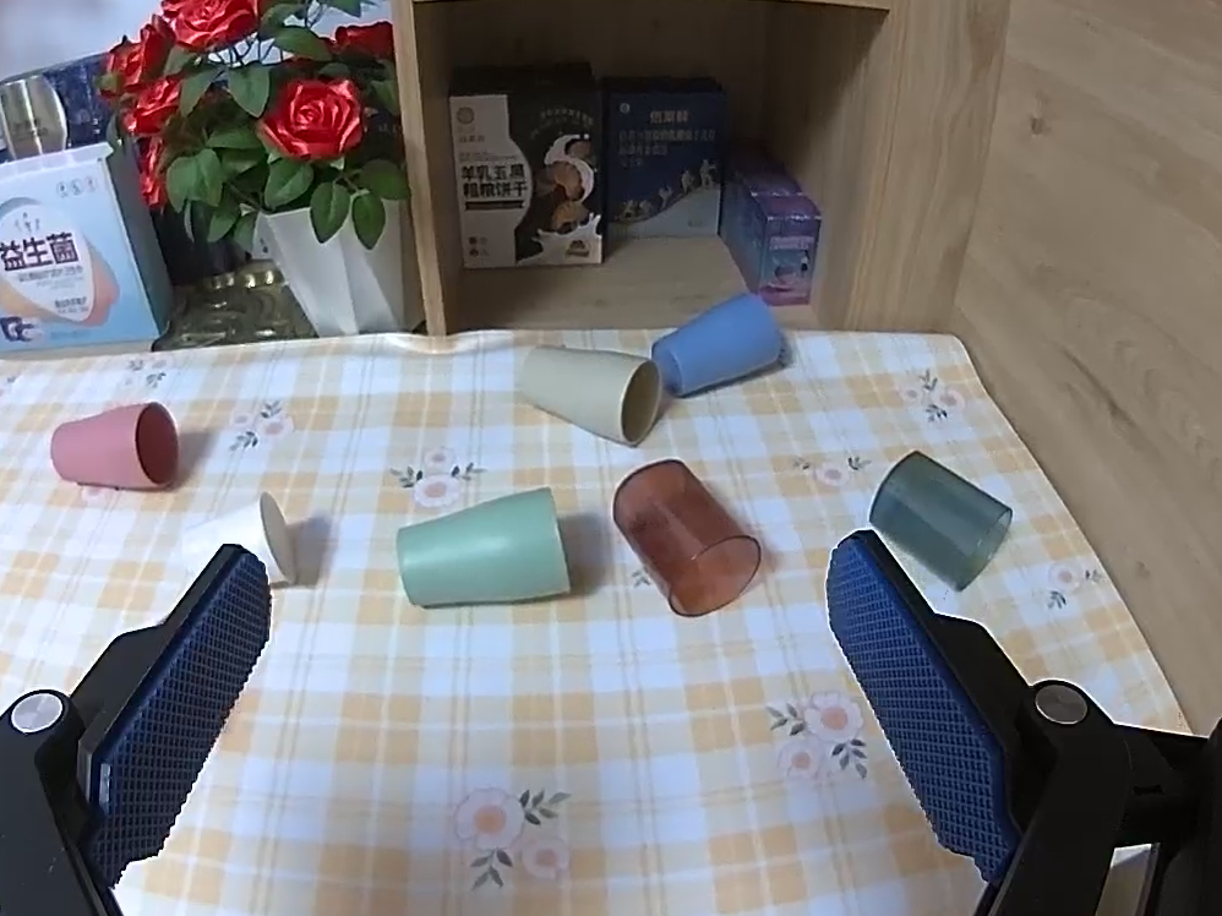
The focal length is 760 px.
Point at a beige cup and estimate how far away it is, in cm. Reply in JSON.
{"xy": [611, 393], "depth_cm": 59.0}
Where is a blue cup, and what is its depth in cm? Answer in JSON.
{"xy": [726, 343], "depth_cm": 65.6}
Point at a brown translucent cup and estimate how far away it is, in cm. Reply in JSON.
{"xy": [692, 548], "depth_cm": 44.7}
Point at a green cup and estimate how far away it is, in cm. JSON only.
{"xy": [495, 554], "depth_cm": 45.9}
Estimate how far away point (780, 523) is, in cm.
54.2
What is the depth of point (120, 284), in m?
0.790
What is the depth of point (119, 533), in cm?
53.8
